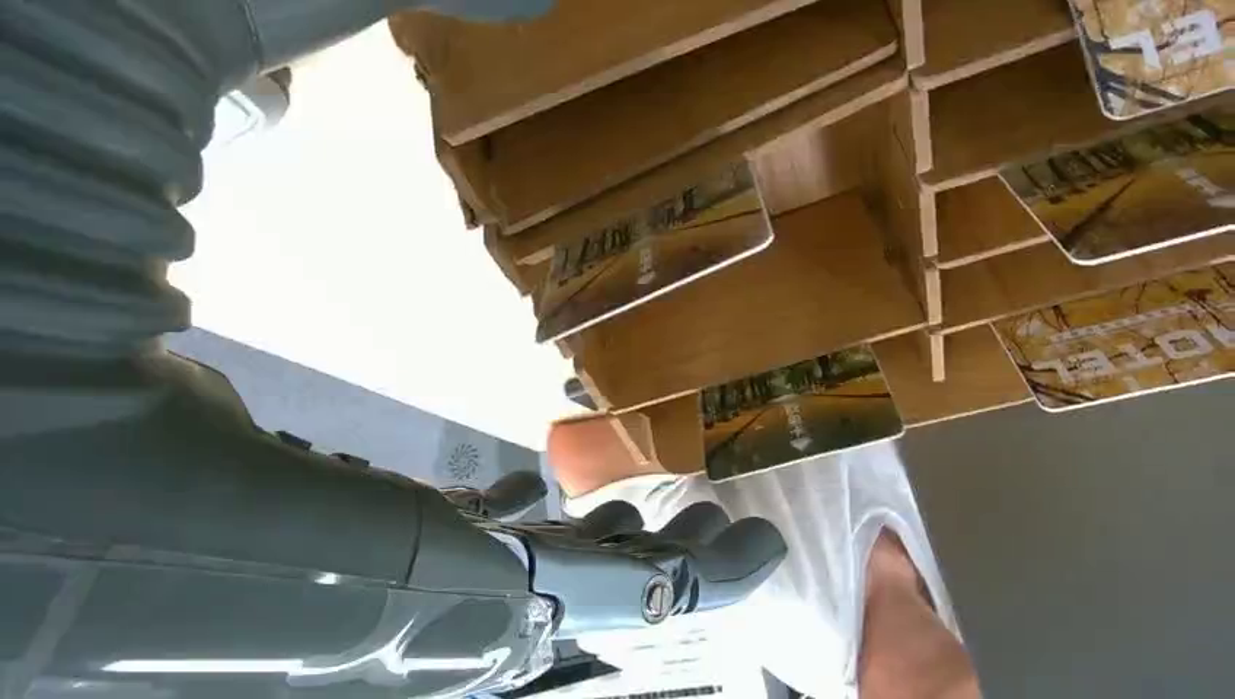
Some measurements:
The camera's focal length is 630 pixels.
- How much does the card at <811, 408> measure along its longest side? (in centimetres) No need to be exact. Write numbers in words.
- Five centimetres
